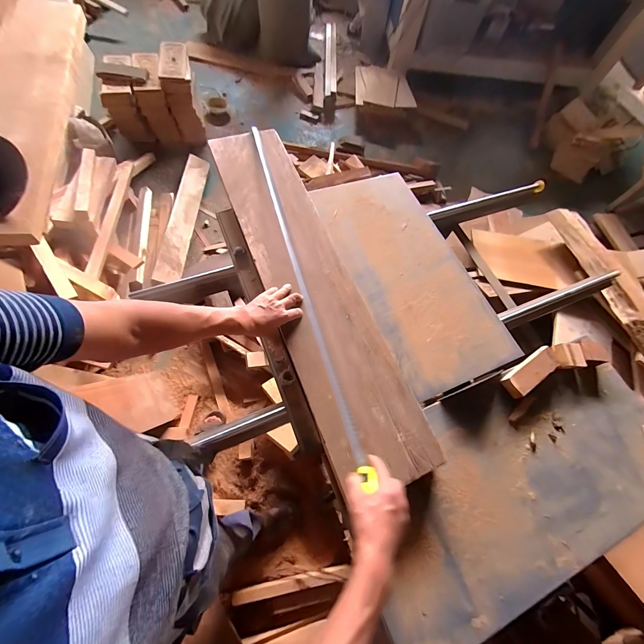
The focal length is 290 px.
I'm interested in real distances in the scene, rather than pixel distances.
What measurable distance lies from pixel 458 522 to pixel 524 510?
0.498ft

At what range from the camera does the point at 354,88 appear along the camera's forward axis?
86.44 inches

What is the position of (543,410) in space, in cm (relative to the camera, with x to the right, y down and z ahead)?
(54.1, 21.5, 71.8)

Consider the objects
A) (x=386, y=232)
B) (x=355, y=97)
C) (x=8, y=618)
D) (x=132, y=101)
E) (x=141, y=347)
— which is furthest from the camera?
(x=355, y=97)

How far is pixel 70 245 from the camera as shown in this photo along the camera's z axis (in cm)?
126.3

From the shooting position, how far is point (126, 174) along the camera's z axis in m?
1.518

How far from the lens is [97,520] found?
254 millimetres

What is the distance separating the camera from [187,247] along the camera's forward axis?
158.6 centimetres

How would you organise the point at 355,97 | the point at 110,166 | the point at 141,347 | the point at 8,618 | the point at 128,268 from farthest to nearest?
the point at 355,97 → the point at 110,166 → the point at 128,268 → the point at 141,347 → the point at 8,618

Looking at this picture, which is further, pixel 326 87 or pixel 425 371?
pixel 326 87

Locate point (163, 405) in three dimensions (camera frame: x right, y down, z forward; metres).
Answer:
(-0.672, 0.354, 1.244)

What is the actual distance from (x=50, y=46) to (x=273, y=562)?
5.972 ft

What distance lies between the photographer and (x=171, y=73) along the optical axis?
1.646m

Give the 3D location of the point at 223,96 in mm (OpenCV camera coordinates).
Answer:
(-683, -1557, 2032)

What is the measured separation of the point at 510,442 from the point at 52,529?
2.628 ft

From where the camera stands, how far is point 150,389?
1.219 meters

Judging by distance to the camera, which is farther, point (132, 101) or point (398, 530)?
point (132, 101)

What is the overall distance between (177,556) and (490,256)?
67.43 inches

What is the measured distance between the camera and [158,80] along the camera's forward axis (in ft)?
5.398

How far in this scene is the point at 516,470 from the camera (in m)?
0.659

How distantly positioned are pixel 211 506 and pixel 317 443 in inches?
9.26

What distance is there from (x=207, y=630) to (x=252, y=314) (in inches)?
43.63

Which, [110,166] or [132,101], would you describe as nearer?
[110,166]
